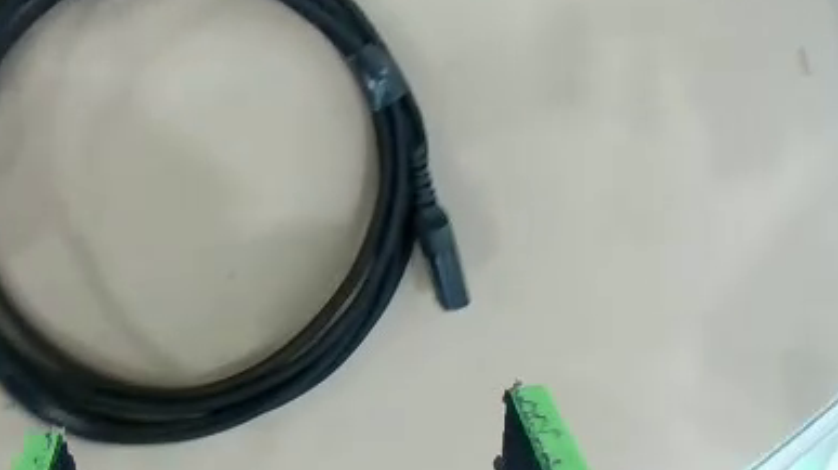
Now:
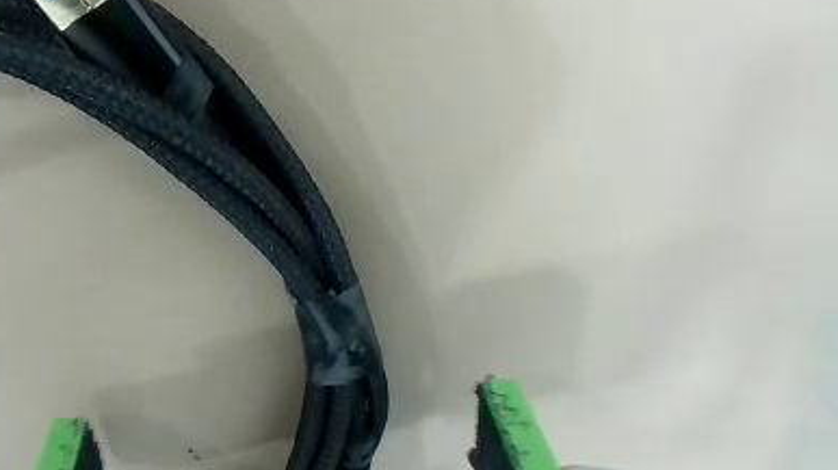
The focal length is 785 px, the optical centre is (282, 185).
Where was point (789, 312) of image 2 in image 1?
[656, 34]
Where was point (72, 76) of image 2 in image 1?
out of view
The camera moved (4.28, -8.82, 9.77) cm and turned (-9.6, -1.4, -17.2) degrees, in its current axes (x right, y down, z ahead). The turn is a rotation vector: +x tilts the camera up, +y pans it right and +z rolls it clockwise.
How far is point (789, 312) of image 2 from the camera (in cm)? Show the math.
Match in image 1: (656, 34)
Lens distortion: too large to triangulate
Estimated depth: about 16.5 cm
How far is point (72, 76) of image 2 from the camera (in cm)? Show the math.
Match in image 1: out of view, so can't triangulate
Estimated depth: about 10.7 cm
